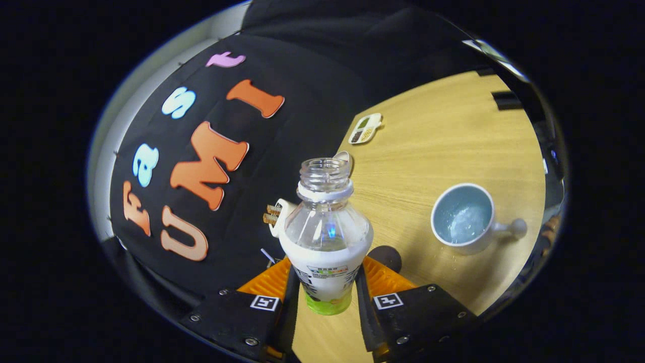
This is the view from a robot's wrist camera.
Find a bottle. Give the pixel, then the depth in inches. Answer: (326,227), 3.5 inches
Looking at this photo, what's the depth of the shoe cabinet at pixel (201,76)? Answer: No shoe cabinet in this image.
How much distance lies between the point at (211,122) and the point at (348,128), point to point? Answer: 29.1 inches.
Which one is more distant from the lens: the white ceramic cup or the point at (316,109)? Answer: The point at (316,109).
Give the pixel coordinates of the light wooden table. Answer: (443,136)
